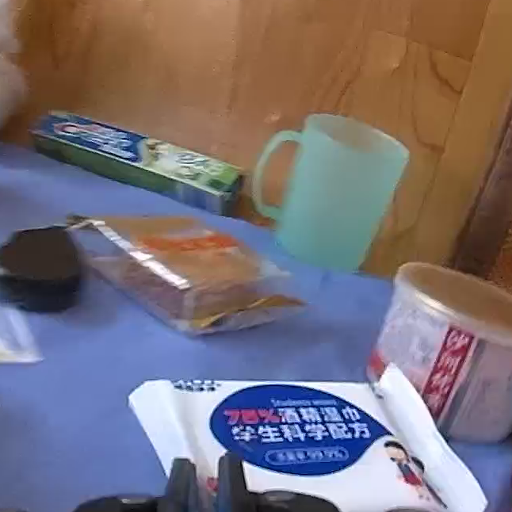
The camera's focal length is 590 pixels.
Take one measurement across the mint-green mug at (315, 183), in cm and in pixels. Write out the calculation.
Real size: about 10.0 cm
Endpoints: (259, 158), (384, 214)
Size in the image = sqrt((384 - 259)^2 + (214 - 158)^2) = 137 px
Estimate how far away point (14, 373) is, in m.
0.21
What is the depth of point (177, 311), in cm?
26.0
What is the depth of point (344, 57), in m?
0.45
